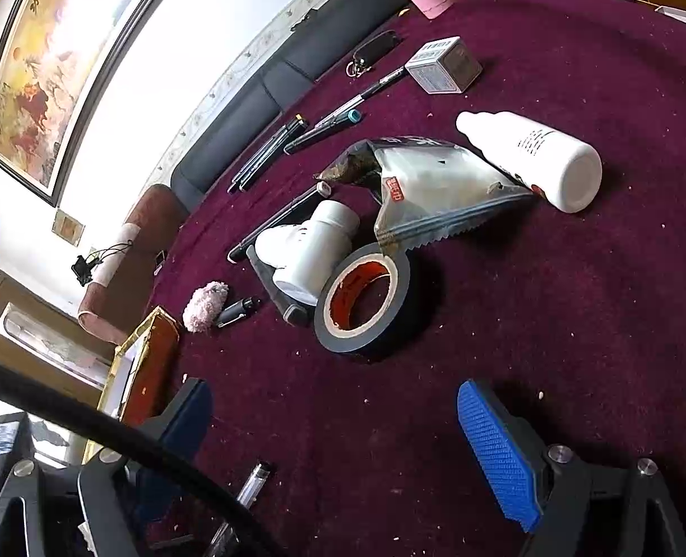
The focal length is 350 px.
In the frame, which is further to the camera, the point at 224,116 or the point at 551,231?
the point at 224,116

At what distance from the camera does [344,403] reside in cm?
15.8

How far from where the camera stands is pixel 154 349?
0.36m

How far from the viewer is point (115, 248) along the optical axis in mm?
1417

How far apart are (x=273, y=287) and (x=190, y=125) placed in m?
1.79

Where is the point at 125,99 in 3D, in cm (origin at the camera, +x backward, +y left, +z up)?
(-143.5, 117.8, 99.8)

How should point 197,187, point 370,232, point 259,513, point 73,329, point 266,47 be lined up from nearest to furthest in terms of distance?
point 259,513 → point 370,232 → point 266,47 → point 197,187 → point 73,329

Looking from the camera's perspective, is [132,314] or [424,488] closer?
[424,488]

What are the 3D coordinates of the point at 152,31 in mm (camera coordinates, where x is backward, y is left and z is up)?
(-1195, 933, 1243)

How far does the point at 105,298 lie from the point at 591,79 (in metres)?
1.66

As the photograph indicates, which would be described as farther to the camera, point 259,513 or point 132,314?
point 132,314

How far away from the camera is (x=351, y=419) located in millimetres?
149

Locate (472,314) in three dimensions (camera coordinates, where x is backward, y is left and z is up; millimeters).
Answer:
(-134, -53, -14)

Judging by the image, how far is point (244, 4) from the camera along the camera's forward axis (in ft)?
3.88

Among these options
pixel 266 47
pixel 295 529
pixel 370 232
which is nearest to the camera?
pixel 295 529

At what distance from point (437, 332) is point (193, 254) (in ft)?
1.76

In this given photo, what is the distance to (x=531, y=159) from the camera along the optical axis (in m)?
0.12

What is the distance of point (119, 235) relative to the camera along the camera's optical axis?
1487 millimetres

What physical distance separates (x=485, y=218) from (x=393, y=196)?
0.04 meters

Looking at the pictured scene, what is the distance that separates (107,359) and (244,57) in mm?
2980

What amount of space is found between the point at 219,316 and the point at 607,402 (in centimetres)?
29.4

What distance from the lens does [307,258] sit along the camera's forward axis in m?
0.20

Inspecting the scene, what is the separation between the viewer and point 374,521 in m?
0.11
